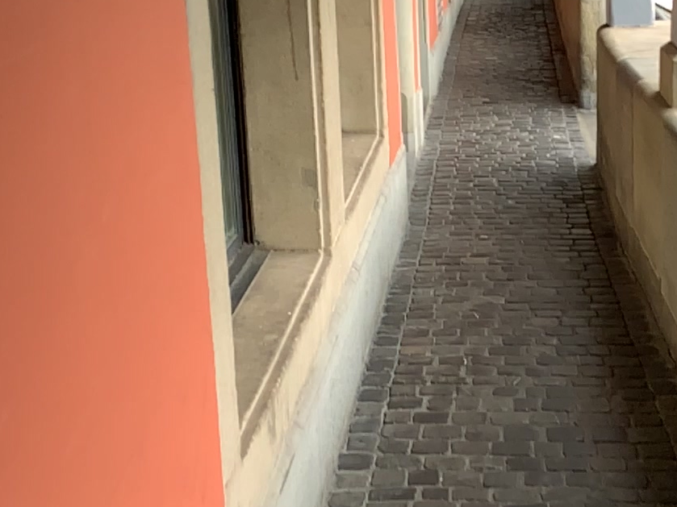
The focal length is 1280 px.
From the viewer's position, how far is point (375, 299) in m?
4.63

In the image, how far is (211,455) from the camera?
2109mm

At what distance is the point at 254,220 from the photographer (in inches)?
120

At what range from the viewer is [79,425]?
1.49 metres

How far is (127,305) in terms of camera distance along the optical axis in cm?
168

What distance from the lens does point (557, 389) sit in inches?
148

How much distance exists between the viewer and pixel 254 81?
10.6ft

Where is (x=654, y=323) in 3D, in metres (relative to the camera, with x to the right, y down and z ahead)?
(1.04, 0.23, 4.18)

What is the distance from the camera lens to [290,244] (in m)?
3.32

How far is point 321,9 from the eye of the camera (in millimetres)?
3493
